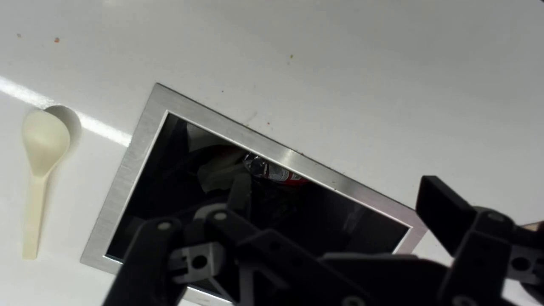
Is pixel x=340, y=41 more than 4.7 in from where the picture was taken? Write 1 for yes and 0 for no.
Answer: 1
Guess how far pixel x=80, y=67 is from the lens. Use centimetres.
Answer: 24.5 cm
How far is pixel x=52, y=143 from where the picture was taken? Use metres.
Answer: 0.253 m
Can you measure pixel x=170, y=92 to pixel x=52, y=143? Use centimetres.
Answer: 10.5 cm
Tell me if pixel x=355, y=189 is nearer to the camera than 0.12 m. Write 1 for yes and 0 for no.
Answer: 0
